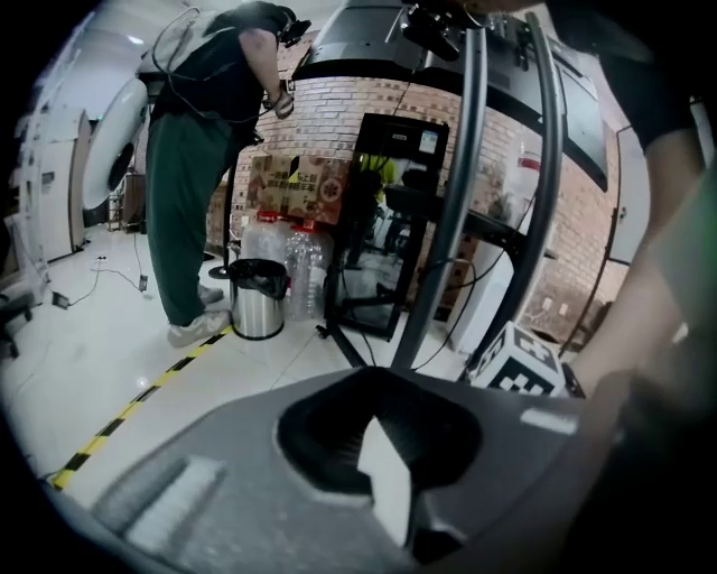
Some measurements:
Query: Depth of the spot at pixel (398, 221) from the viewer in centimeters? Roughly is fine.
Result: 65
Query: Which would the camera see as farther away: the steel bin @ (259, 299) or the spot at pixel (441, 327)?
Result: spot at pixel (441, 327)
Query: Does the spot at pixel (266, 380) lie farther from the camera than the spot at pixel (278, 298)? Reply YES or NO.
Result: NO
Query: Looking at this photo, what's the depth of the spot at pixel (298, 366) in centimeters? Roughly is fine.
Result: 58
